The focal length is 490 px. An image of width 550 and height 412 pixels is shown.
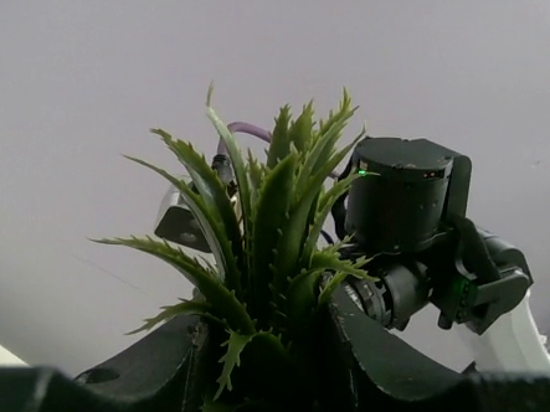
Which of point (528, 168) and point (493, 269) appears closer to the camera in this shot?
point (493, 269)

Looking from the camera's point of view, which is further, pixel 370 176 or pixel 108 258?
pixel 108 258

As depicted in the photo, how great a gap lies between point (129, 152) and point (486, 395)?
0.739 metres

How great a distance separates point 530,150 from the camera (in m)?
0.722

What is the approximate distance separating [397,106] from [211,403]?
665 mm

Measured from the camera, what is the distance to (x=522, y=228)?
28.63 inches

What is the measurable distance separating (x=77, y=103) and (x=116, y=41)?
10.8 cm

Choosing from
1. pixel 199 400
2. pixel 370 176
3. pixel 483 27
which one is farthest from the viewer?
pixel 483 27

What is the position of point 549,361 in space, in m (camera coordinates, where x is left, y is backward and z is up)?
(-0.249, -0.428, -0.141)

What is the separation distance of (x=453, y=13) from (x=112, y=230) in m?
0.600

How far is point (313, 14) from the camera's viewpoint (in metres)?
0.711

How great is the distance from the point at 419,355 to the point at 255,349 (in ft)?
0.124

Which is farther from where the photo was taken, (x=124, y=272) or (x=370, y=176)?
(x=124, y=272)

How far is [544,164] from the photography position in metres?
0.724

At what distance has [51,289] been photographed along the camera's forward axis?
746 mm

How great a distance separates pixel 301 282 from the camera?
113mm

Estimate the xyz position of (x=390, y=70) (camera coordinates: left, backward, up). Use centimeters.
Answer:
(-16.9, -71.6, 20.0)

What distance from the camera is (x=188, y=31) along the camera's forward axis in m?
0.717

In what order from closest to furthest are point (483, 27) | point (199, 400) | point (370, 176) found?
point (199, 400) < point (370, 176) < point (483, 27)

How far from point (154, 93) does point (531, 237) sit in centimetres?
60.9

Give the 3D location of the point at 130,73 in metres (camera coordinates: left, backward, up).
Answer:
(0.214, -0.723, 0.196)

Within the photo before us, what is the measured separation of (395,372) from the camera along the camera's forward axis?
77 millimetres

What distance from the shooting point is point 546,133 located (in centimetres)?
72.0
